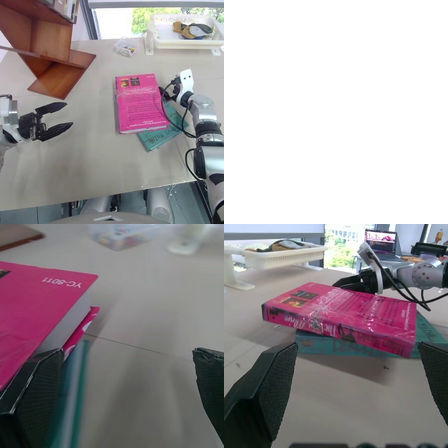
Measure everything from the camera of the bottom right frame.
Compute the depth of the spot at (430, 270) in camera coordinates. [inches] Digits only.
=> 13.9
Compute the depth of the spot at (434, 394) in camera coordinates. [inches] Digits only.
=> 3.4
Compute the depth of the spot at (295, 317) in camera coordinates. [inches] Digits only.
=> 10.0
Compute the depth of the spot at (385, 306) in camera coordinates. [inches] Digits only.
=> 12.1
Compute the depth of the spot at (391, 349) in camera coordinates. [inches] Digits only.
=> 8.8
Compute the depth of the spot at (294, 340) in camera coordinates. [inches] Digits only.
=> 12.3
